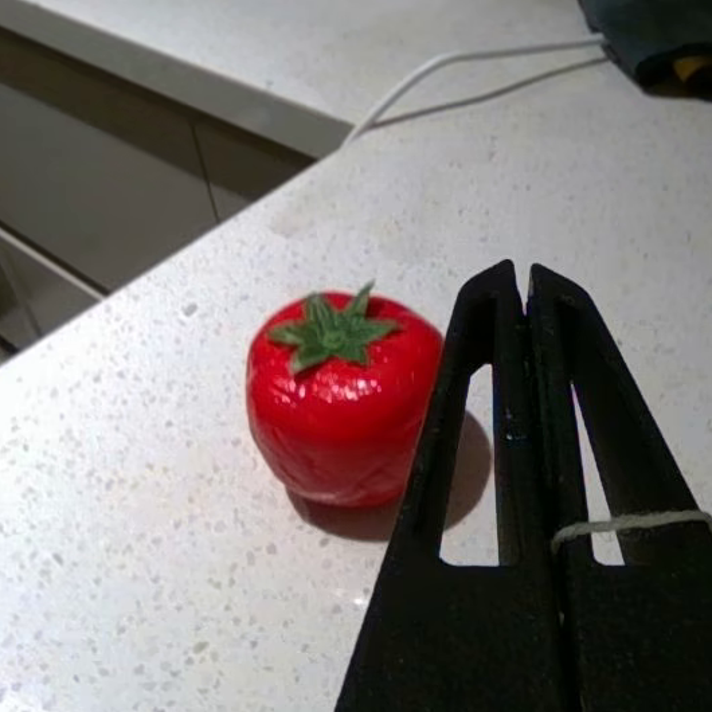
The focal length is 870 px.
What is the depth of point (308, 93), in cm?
55.7
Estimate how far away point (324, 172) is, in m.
0.49
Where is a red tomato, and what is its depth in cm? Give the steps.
Pixel: (347, 348)
Edges: (305, 499), (362, 290)
Apparent size = √((362 - 305)² + (499 - 290)²) = 217 px
Real size ≈ 7.5 cm
Distance from the camera = focal length · real size / apparent size = 870 · 7.5 / 217 = 30.1 cm
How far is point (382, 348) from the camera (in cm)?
29.2
